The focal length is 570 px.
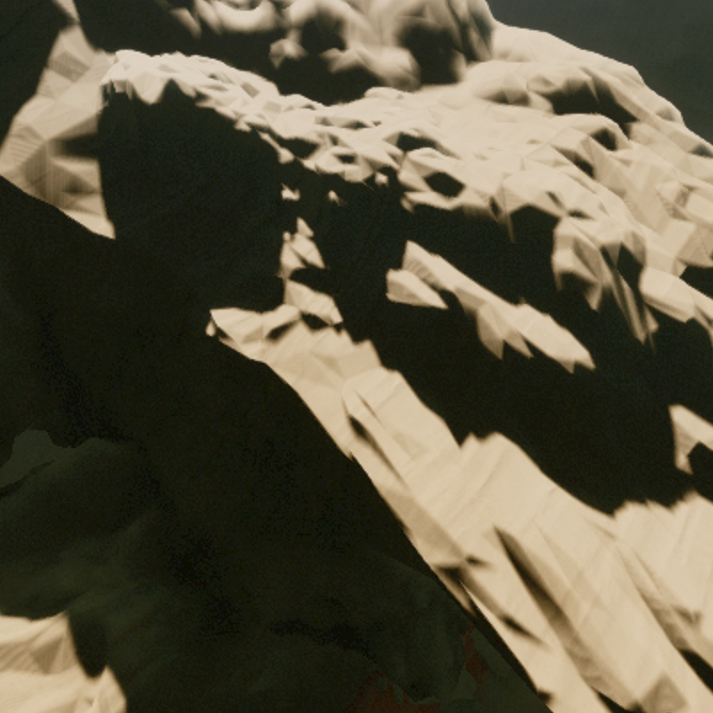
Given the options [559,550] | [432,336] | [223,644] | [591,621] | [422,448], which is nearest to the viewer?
[591,621]

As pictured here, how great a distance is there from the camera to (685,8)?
2043 inches

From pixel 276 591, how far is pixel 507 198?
40.4ft

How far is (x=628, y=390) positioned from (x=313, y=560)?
965 centimetres

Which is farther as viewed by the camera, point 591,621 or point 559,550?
point 559,550

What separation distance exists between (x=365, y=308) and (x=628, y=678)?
33.8ft

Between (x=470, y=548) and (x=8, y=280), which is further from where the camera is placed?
(x=8, y=280)

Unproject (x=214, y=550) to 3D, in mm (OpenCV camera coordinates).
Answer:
(-4043, 5571, 16734)

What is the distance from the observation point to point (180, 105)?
17.4 metres

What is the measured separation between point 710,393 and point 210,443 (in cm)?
1442

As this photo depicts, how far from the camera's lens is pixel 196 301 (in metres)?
16.6

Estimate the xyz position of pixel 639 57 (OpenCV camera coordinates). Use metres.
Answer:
(28.25, -29.76, 54.70)

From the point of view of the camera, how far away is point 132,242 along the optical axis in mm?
16867

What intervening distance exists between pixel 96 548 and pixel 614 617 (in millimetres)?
13291

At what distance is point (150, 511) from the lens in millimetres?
17384

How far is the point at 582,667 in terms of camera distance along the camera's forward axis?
10523mm

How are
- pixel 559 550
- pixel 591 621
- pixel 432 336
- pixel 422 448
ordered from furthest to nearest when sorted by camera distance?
pixel 432 336, pixel 422 448, pixel 559 550, pixel 591 621

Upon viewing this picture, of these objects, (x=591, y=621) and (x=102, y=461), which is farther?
(x=102, y=461)

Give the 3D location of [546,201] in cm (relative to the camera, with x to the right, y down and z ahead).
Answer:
(516, -418, 1501)

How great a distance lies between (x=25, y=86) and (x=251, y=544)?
15.7 metres

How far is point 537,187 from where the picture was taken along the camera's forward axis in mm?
15181

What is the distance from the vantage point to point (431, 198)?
15662mm

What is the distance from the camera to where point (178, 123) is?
1744 cm
